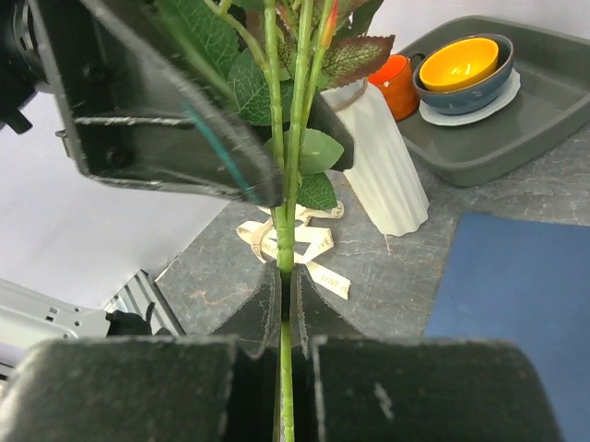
Of the spot at pixel 105,296 and the spot at pixel 33,168, the camera is closer to the spot at pixel 33,168.
From where the picture was taken, the spot at pixel 253,68 is about 13.3 cm away.
The spot at pixel 506,319 sits deeper in the scene than the spot at pixel 165,31, by 25.6 cm.
Of the two, the spot at pixel 328,142 and the spot at pixel 528,208, the farther is the spot at pixel 528,208.
